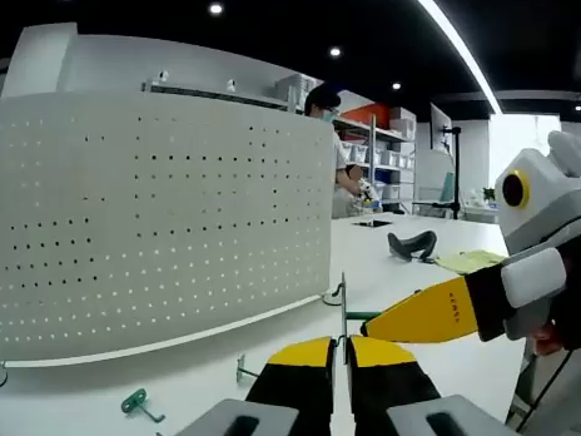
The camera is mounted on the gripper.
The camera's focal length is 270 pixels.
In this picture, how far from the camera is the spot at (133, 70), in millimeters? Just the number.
2082
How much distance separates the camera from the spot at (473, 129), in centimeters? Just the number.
433.0
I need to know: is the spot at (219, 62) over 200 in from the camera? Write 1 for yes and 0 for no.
0
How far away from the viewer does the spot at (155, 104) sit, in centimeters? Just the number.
31.2
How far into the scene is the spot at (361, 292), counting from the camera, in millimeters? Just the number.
576
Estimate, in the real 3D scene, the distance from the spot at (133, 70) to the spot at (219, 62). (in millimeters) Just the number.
1059
